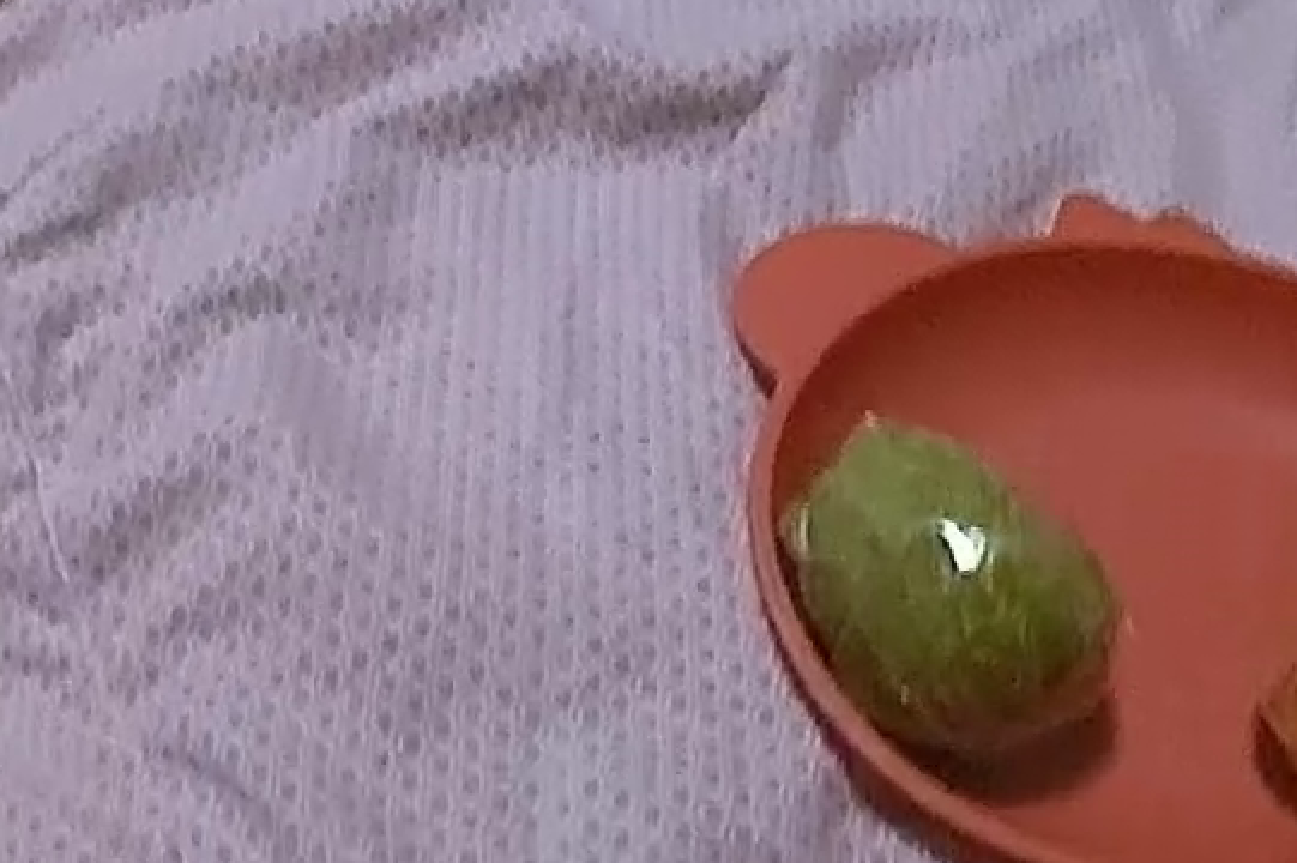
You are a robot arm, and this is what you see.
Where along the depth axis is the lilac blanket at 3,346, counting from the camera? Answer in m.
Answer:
Close to 0.235 m.
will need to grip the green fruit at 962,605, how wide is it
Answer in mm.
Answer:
It measures about 54 mm.
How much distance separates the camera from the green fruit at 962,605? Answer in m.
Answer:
It's roughly 0.213 m from the lens.
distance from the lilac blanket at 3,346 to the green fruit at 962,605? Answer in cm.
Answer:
It's about 17.1 cm.
